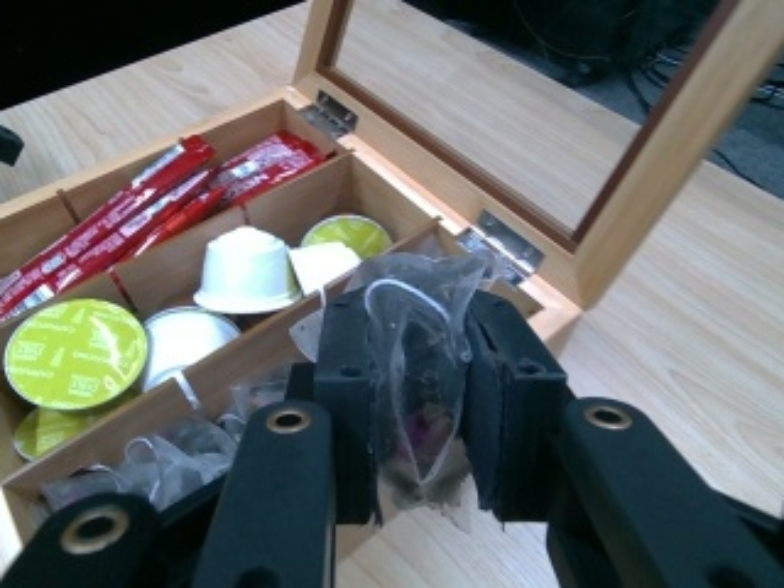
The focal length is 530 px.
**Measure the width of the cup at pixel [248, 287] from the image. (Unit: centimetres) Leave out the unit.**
4.0

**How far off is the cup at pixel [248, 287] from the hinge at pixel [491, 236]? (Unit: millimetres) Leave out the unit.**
116

